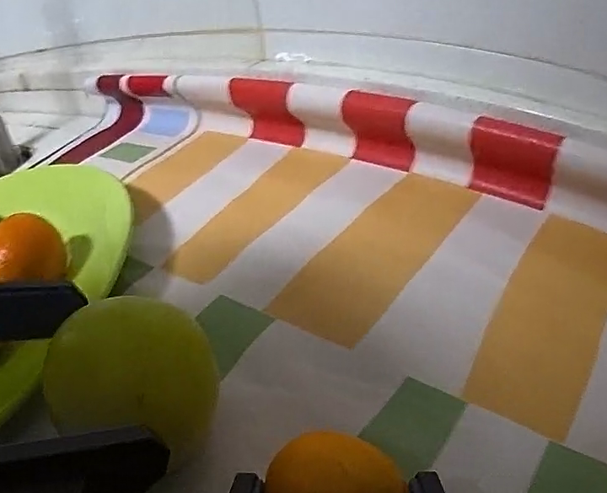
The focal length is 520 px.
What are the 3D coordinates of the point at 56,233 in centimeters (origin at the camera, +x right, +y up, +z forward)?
(-10.0, 0.9, 19.4)

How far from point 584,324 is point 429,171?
10.9 centimetres

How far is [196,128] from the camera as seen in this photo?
0.329 m

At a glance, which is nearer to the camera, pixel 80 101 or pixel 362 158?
pixel 362 158

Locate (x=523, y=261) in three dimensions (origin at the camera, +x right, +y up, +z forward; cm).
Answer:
(8.4, -0.4, 18.7)

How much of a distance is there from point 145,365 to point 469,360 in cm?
9.8

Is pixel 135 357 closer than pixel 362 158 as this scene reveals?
Yes

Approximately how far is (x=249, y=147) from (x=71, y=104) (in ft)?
0.735

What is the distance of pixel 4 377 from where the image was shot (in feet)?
0.518

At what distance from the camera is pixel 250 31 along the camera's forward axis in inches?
11.27

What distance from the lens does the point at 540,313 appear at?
166 mm

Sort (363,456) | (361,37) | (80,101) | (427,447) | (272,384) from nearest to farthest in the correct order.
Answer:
(363,456) < (427,447) < (272,384) < (361,37) < (80,101)

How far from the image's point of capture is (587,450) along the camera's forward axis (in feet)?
0.400

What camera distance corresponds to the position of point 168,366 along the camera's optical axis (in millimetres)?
120

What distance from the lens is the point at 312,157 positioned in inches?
10.73

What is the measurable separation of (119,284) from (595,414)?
0.610 ft

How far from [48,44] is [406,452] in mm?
463

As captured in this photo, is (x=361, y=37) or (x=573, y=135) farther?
(x=361, y=37)

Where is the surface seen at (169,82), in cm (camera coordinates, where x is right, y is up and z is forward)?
(-8.3, 10.4, 30.6)

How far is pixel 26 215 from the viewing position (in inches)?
7.58

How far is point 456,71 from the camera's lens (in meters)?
0.226

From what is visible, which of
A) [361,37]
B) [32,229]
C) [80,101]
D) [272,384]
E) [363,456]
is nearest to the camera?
[363,456]

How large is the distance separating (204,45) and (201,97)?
41mm
